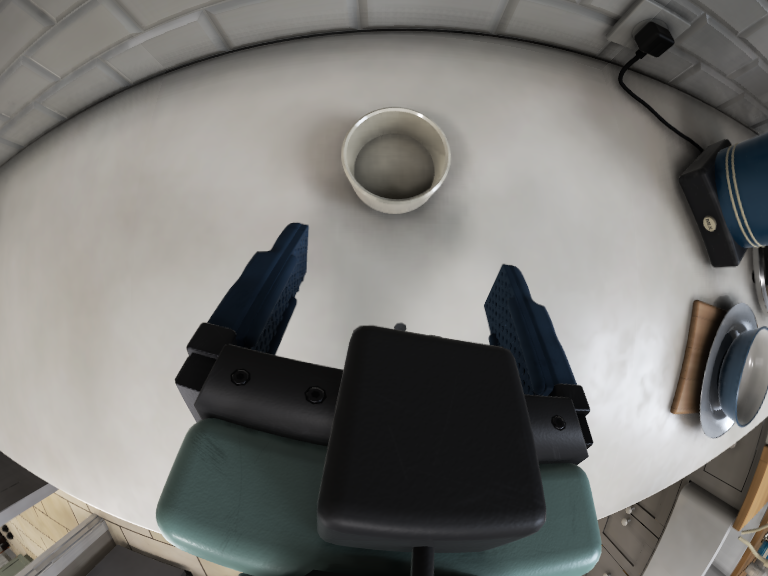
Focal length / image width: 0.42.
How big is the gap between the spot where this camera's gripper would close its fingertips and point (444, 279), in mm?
126

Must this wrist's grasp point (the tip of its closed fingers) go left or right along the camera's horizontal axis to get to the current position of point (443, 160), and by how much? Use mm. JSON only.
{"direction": "right", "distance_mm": 38}

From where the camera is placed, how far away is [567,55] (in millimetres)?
277

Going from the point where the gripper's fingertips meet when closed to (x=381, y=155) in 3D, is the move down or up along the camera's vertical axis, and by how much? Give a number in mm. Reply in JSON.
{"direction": "up", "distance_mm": 106}

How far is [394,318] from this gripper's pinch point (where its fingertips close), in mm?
124

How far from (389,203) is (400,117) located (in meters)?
0.079

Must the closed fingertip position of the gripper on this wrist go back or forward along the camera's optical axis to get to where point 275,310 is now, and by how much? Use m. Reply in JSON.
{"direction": "back", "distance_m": 0.040}

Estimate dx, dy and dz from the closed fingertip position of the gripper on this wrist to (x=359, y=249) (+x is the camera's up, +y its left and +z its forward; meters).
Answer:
(0.023, 0.030, 0.118)

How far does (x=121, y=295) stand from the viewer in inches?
10.75

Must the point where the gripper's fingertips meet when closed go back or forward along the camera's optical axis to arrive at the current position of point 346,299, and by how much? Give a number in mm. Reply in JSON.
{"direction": "forward", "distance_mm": 118}

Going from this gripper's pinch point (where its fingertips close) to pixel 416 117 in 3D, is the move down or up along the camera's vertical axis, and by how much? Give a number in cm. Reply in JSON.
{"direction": "up", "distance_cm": 12.6}

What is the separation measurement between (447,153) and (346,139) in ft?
0.257

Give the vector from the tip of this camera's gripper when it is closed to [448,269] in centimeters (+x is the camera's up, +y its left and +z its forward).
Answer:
(0.6, -4.7, 11.8)

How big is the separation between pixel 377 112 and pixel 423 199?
0.080 meters

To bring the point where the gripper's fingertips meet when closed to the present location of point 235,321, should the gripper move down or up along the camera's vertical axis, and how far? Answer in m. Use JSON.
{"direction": "down", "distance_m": 0.021}

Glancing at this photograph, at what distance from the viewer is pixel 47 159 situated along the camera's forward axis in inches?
10.63

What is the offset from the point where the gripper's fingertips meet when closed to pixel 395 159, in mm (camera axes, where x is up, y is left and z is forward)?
(102, -1, 109)

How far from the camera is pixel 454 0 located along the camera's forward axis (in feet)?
0.732

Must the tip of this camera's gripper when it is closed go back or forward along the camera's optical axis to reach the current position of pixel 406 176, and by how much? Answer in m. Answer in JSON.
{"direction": "forward", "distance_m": 0.109}

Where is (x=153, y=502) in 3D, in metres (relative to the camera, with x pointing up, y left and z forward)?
(-0.276, 0.297, 0.274)
